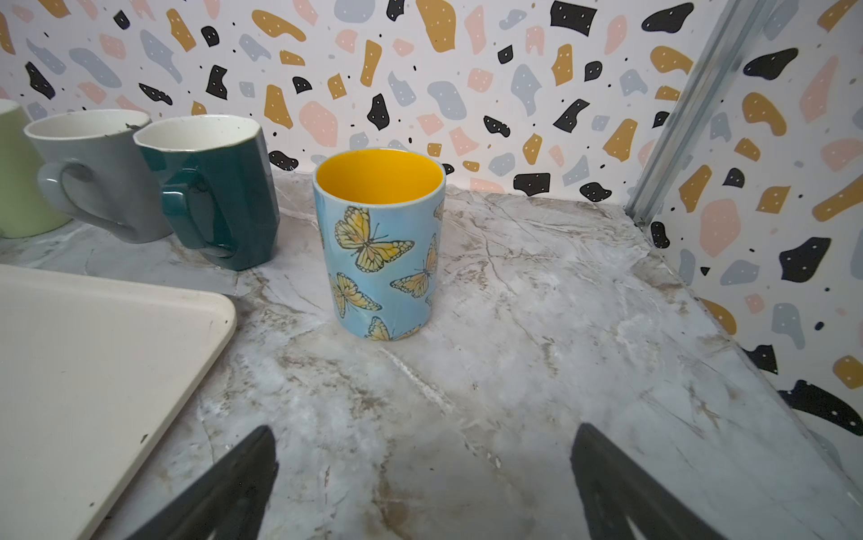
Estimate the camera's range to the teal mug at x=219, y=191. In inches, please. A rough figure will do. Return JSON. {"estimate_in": 9}
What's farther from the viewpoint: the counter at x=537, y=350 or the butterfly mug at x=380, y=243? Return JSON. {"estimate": "counter"}
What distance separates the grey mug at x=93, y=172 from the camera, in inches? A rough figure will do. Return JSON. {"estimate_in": 10}
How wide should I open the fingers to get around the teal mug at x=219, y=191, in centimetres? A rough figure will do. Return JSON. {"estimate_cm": 9}
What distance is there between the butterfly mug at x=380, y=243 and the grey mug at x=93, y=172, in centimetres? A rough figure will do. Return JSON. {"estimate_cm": 27}
